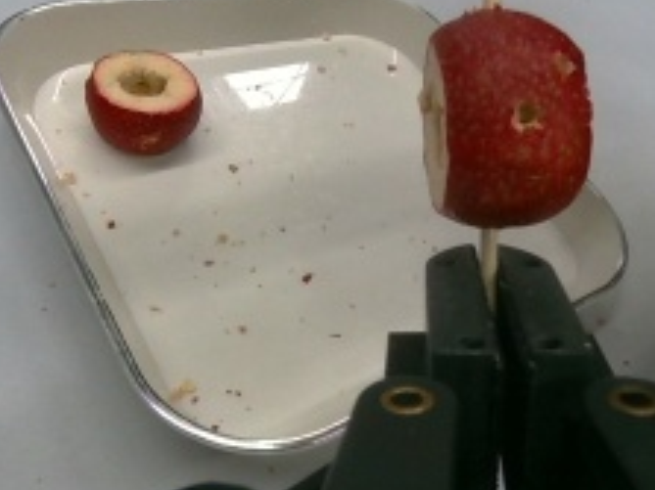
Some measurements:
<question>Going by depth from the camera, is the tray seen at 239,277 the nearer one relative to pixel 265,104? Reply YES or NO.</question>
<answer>YES</answer>
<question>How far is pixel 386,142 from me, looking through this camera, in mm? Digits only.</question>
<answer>214</answer>
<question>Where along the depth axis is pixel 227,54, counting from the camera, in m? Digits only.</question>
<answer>0.225</answer>
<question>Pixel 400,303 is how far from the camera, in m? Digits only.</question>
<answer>0.173</answer>
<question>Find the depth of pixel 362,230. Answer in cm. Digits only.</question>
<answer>18.7</answer>
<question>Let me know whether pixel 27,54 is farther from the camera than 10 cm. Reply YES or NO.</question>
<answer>YES</answer>
